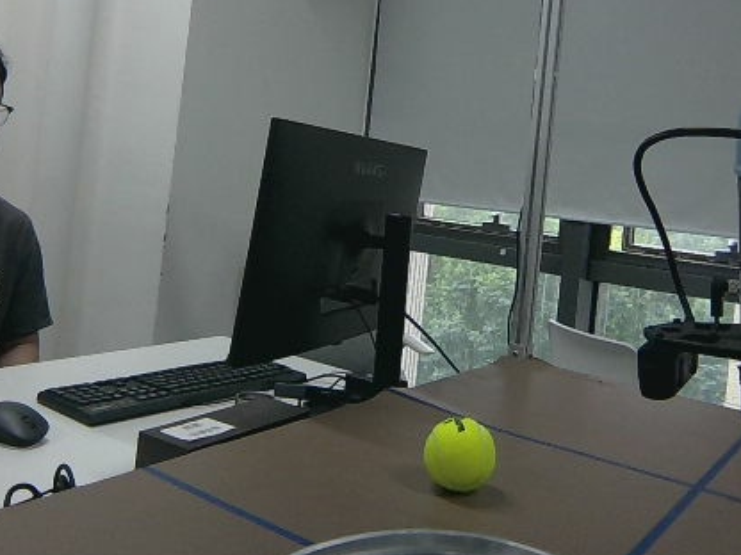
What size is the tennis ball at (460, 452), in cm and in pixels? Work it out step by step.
True size ≈ 6.6 cm
Edges: (460, 417), (460, 491)
Apparent size = 491 - 417 = 74 px
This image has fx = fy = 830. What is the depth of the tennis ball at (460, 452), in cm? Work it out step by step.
Distance from the camera = focal length × true size / apparent size = 830 × 6.6 / 74 = 74.0 cm
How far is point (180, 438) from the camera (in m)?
0.934
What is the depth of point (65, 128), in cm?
242.5
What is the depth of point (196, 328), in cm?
245.8
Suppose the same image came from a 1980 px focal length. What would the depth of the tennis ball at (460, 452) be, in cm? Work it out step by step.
Distance from the camera = focal length × true size / apparent size = 1980 × 6.6 / 74 = 176.6 cm
